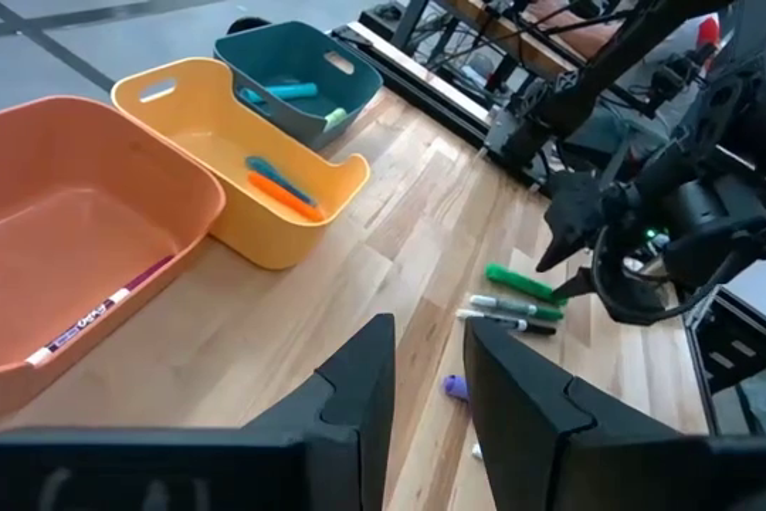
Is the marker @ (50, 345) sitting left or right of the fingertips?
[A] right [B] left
B
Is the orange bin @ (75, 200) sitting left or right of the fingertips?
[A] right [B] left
B
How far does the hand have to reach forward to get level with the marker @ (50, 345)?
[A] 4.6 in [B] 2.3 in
A
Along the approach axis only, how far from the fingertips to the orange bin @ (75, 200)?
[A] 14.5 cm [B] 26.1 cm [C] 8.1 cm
B
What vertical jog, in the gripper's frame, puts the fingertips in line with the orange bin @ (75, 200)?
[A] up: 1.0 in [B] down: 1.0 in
B
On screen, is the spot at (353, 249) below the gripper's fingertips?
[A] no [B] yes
A
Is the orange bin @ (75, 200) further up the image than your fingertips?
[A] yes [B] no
A
